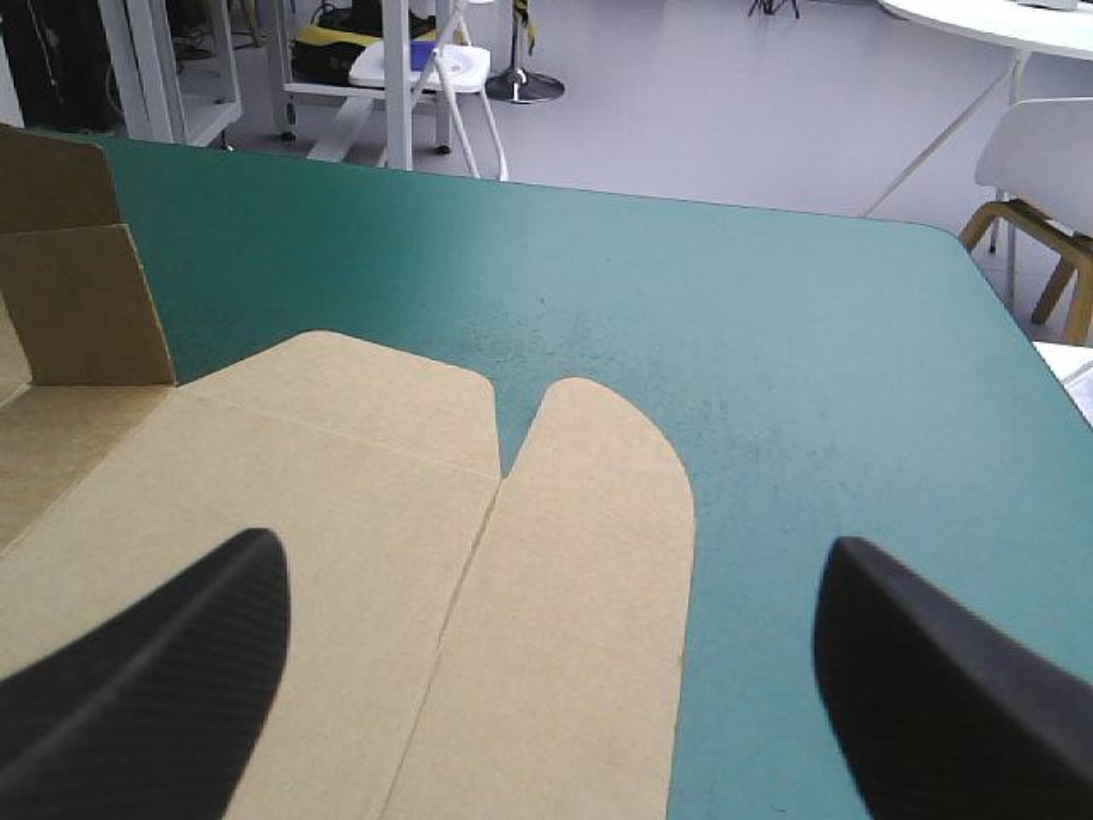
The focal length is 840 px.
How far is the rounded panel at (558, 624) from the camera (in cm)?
35.7
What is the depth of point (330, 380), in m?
0.497
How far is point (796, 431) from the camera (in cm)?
49.7
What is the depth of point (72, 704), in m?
0.075
